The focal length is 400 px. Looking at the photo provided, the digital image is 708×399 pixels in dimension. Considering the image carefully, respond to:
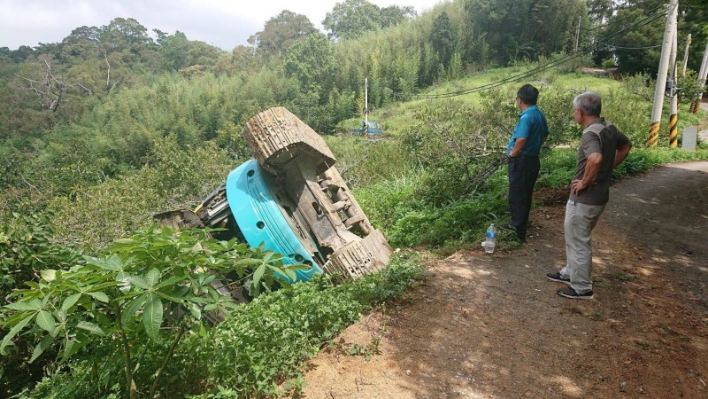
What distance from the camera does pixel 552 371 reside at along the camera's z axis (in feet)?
9.16

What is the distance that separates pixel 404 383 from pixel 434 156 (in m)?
7.20

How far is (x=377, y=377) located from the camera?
110 inches

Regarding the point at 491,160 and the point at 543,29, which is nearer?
the point at 491,160

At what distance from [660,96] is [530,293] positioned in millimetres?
11518

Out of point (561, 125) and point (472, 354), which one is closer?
point (472, 354)

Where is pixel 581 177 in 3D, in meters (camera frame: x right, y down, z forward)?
(1.98, -0.19, 3.47)

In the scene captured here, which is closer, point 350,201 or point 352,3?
point 350,201

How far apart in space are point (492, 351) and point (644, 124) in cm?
1584

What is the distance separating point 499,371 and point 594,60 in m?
37.7

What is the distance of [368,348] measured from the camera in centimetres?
308

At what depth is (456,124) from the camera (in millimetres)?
9586

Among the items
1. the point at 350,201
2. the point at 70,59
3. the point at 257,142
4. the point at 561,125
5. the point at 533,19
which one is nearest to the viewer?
the point at 257,142

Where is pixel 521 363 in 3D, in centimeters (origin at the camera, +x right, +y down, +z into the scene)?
(120, 118, 287)

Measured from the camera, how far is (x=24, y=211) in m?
4.23

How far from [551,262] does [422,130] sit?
6073 millimetres

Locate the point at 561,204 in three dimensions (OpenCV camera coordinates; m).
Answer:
(3.22, 0.08, 6.21)

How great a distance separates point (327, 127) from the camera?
29422mm

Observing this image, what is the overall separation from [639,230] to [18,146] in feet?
140

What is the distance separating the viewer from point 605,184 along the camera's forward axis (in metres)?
3.42

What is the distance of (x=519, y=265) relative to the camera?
173 inches

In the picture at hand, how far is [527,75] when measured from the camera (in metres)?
28.2

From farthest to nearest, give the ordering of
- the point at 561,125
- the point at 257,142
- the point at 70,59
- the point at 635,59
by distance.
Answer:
the point at 70,59
the point at 635,59
the point at 561,125
the point at 257,142
